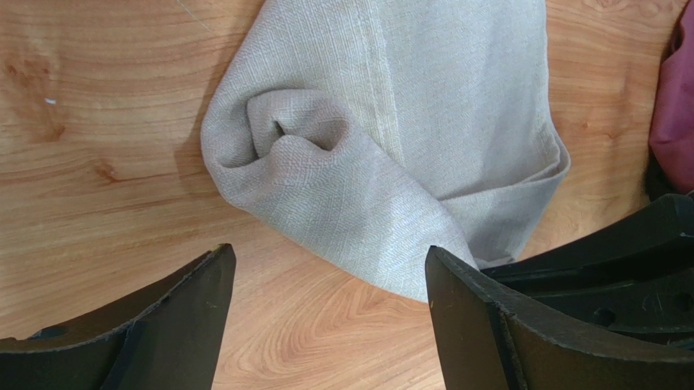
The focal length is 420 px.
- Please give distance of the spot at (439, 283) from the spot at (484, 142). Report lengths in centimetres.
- Close to 15.6 centimetres.
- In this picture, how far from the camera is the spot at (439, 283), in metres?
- The camera is 0.130 metres from the spot at (439, 283).
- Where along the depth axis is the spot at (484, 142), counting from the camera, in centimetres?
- The camera is 26.3 centimetres from the spot at (484, 142).
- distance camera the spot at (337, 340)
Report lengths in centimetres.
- Close to 21.7 centimetres.
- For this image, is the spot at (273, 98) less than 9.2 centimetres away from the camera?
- no
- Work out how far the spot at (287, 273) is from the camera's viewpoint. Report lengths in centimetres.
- 18.9 centimetres from the camera.
